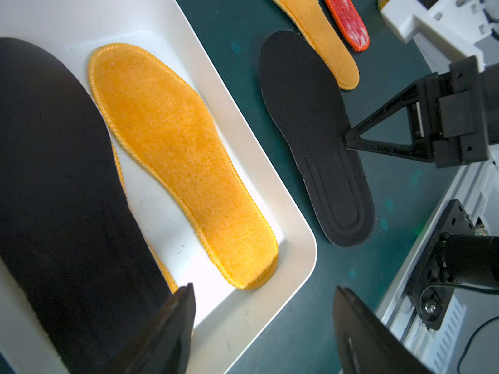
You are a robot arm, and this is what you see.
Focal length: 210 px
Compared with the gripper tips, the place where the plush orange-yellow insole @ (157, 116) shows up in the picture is higher.
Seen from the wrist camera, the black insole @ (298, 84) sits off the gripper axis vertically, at 7.2 cm up.
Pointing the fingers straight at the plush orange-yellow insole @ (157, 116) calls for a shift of 9.2 cm left and 5.5 cm up.
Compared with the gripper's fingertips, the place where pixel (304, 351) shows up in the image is lower.
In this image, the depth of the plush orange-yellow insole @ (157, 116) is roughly 17.7 cm.
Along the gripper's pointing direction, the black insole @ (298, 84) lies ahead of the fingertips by 21.5 cm.
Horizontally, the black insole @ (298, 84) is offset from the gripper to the right.
